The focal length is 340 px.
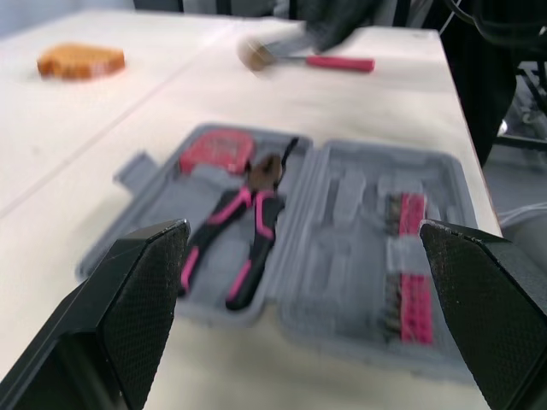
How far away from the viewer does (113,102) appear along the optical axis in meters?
0.433

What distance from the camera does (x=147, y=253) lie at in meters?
0.073

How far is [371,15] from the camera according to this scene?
192 millimetres

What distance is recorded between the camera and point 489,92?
85.3 centimetres

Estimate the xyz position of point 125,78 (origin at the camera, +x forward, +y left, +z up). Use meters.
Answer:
(0.492, 0.219, 0.182)

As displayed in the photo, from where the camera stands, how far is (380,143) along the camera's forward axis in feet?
1.126

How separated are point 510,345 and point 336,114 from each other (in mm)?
352

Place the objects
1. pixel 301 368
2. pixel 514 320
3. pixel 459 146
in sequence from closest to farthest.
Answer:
pixel 514 320 → pixel 301 368 → pixel 459 146

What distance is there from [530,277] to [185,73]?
0.516 m

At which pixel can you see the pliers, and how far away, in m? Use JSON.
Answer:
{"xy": [261, 245], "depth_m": 0.229}

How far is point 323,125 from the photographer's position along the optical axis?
1.220 ft

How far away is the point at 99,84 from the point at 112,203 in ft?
0.914

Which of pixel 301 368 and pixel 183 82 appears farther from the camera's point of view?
pixel 183 82

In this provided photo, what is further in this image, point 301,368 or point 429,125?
point 429,125

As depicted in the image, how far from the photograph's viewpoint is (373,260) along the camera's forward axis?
0.227 metres

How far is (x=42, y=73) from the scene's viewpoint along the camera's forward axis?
1.553 ft

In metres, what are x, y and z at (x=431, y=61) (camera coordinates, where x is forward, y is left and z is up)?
(0.522, -0.240, 0.219)

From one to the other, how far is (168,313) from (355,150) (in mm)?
257
